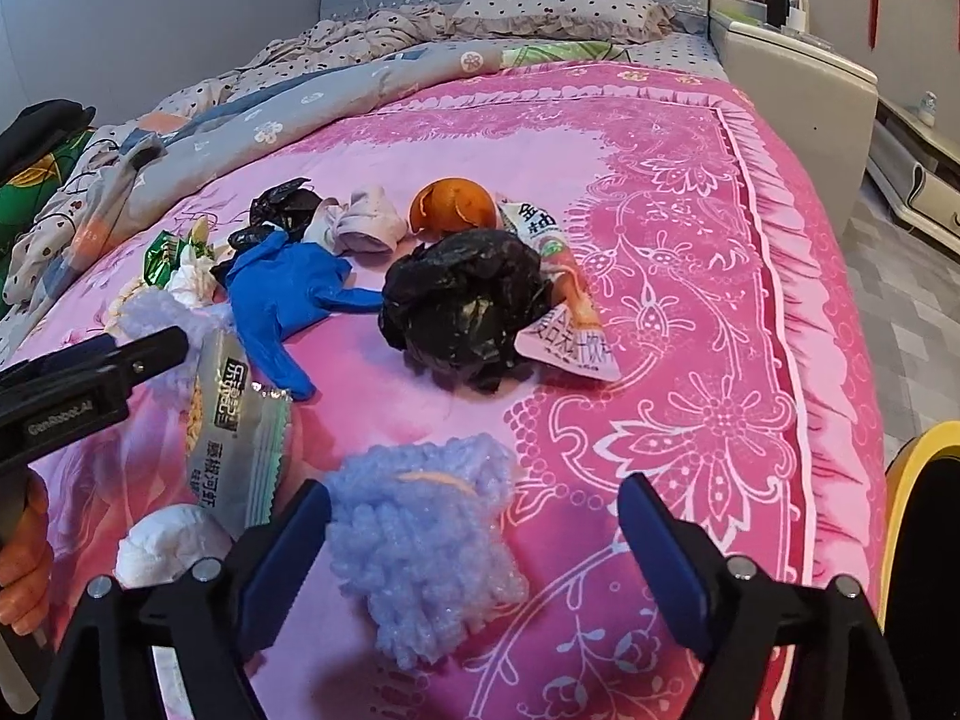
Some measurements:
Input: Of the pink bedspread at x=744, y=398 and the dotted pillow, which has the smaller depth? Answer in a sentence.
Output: It looks like the pink bedspread is nearer.
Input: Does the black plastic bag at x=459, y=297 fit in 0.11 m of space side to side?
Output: yes
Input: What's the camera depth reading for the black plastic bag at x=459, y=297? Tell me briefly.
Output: Estimated at 0.149 m.
